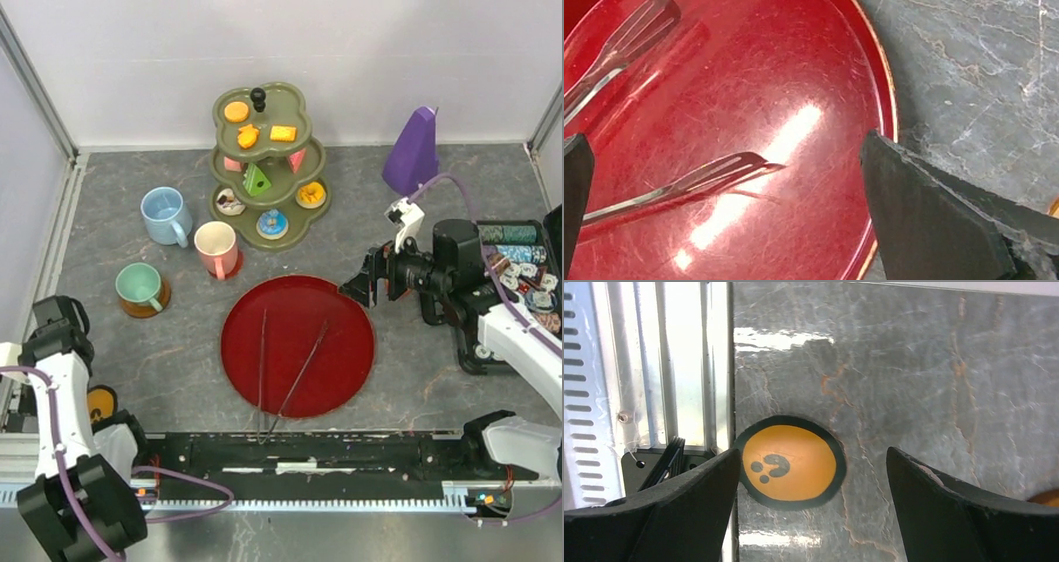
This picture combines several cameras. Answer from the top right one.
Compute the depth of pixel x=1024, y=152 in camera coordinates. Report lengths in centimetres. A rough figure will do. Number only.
27
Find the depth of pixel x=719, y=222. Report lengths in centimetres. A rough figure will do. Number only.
31
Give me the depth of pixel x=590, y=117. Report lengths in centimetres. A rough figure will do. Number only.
35
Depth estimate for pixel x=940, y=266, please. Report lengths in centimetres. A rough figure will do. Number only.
10
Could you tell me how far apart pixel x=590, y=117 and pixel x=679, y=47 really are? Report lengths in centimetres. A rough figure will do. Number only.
9
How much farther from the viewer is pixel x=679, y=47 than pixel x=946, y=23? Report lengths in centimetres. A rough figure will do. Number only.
4
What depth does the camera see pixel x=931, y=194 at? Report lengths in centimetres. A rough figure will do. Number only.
10
